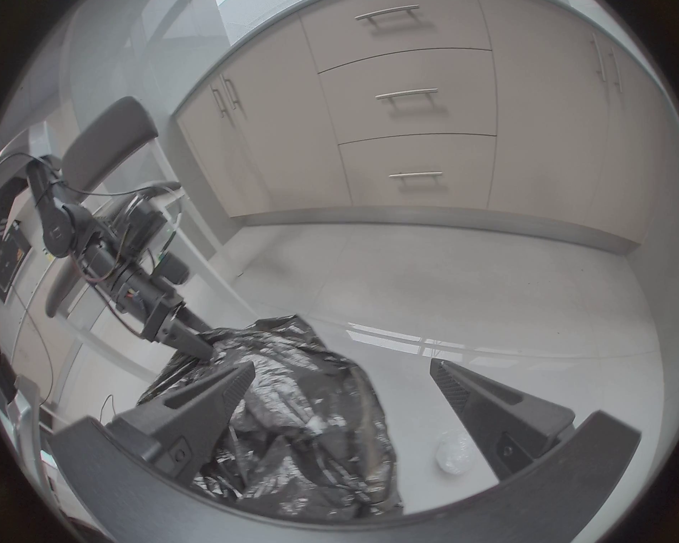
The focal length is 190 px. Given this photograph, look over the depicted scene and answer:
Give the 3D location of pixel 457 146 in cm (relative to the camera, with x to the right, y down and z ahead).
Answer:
(31.0, -33.0, 37.9)

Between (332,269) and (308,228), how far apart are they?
332 mm

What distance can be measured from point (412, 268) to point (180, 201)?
749 mm

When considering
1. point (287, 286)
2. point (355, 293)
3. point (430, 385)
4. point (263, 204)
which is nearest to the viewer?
point (430, 385)

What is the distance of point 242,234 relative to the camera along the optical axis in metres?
1.021

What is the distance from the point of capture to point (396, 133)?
0.423 meters

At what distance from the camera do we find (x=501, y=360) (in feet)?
0.938

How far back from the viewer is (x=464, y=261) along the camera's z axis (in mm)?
492

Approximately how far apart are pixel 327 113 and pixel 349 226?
1.444 feet

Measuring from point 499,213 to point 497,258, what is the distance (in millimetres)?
160

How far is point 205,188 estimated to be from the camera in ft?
2.694

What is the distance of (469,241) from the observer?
541mm

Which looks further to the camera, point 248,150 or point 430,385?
point 248,150

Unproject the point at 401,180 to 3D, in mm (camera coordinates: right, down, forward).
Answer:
(192, -279, 521)

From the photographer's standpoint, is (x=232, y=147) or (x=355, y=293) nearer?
(x=355, y=293)

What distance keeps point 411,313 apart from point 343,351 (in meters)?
0.185

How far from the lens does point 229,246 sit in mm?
965

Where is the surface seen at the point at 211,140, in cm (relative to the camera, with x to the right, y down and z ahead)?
(-57.7, -58.8, 61.9)

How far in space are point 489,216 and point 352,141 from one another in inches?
20.30

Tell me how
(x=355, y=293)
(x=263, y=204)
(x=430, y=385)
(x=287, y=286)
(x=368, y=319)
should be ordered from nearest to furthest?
(x=430, y=385) → (x=368, y=319) → (x=355, y=293) → (x=287, y=286) → (x=263, y=204)

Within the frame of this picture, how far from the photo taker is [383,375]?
34.7 centimetres

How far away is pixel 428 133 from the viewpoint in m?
0.388

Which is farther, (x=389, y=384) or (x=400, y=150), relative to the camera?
(x=400, y=150)
